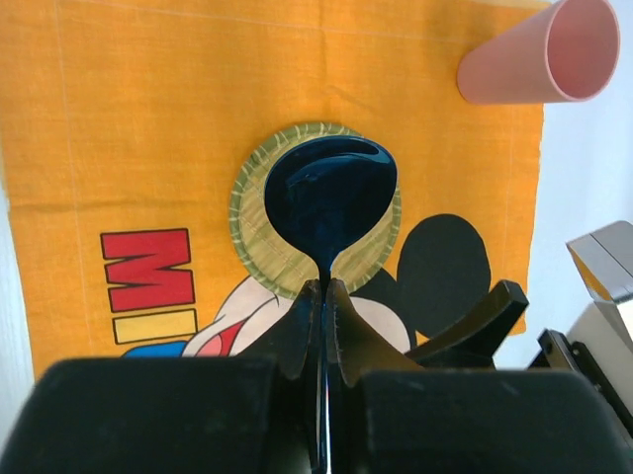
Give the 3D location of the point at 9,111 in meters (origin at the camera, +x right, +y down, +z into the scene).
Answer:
(-0.247, -0.100, 0.303)

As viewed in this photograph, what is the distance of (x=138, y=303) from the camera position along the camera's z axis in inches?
14.21

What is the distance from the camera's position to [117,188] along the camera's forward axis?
1.106 ft

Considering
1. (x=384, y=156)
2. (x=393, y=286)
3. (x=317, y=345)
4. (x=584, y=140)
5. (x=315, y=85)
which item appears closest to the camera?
(x=317, y=345)

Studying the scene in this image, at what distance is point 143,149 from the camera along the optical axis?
0.338 m

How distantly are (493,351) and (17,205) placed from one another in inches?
14.70

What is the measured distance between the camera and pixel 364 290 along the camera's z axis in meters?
0.437

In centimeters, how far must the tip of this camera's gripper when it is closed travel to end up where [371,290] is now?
30.0

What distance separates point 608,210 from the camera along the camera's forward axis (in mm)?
550

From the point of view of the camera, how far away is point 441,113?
42.9 centimetres

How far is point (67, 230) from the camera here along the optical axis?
330 millimetres

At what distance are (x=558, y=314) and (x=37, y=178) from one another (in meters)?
0.646

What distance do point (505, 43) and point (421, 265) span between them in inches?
9.52

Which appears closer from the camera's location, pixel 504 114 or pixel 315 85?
pixel 315 85

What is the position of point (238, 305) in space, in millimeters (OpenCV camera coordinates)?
(-84, 69, 393)

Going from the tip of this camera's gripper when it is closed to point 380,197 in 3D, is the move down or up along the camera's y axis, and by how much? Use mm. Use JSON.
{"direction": "up", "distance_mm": 33}

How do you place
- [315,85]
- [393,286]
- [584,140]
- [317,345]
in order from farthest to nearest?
[584,140] > [393,286] > [315,85] > [317,345]

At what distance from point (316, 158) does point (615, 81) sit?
57.7cm

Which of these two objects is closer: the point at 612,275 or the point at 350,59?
the point at 612,275

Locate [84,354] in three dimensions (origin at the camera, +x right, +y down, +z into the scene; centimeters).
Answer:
(-21.9, 10.8, 35.3)

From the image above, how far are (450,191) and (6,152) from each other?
0.429m

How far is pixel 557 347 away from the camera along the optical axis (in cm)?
18.4

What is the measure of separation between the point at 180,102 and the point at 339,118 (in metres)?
0.152

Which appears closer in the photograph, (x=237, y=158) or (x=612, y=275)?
(x=612, y=275)

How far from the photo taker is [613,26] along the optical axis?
0.333 m

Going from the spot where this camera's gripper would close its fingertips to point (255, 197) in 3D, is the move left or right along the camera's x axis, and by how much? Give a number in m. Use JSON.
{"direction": "left", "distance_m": 0.064}

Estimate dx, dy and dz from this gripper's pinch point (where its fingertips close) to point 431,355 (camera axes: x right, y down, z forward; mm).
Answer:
(62, 48, 72)
